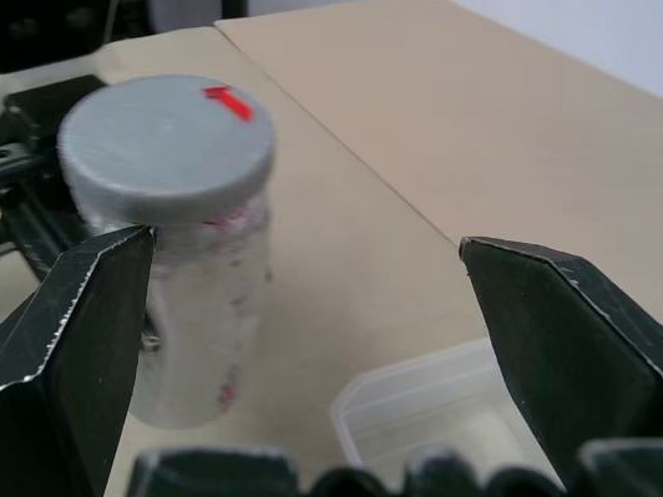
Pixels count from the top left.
I'd like to know the distance between the box and the lid. Answer in centimeters. Just the number. -> 22.4
What's the minimum gripper opening that fits around the lid? Answer in centimeters. Just the number. -> 4.8
What distance separates the lid from the camera? Answer in centimeters. Just the number. -> 11.1
